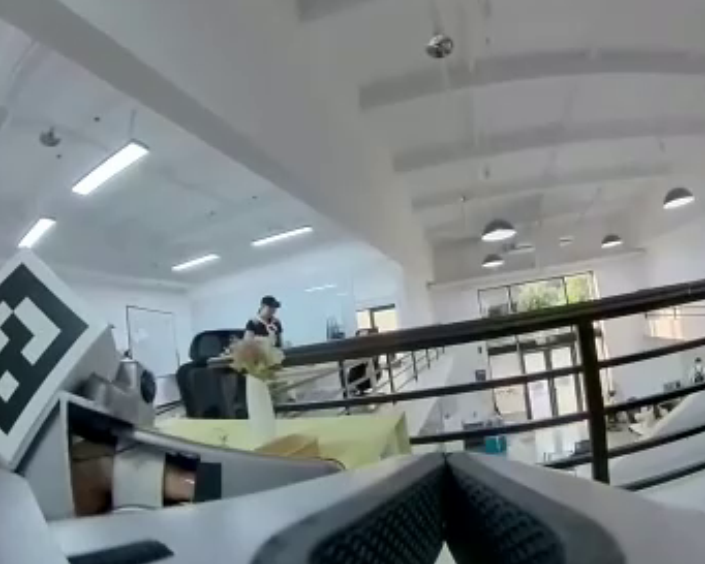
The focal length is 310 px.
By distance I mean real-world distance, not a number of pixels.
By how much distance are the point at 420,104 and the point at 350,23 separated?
149.6 centimetres

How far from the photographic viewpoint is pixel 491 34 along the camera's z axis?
8.506 feet

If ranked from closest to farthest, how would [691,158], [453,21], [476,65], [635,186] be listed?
1. [453,21]
2. [476,65]
3. [691,158]
4. [635,186]

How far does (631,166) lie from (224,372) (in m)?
7.138

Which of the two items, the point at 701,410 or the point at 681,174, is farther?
the point at 681,174

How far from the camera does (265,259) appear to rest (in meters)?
6.546

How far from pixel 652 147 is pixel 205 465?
682.4 cm

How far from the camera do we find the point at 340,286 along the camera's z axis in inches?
243.34

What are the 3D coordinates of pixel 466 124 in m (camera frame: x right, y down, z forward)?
(1.534, -2.329, 4.069)

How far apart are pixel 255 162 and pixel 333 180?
3.831 feet

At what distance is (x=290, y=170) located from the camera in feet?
8.166

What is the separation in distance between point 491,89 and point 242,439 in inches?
171.00

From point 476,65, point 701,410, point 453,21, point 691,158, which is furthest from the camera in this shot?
point 691,158

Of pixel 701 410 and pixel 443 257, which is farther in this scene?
pixel 443 257

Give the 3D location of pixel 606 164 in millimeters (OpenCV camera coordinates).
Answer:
(4608, -2380, 4393)

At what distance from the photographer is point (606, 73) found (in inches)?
103.95

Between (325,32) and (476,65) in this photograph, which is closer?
(325,32)

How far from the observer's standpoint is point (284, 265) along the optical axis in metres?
6.543

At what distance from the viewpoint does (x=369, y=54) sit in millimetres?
2976

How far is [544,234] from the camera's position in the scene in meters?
6.460

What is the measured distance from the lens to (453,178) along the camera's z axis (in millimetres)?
5255

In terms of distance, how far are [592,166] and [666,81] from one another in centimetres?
219.6

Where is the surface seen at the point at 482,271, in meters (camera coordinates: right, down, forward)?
(3.076, -0.278, 6.965)
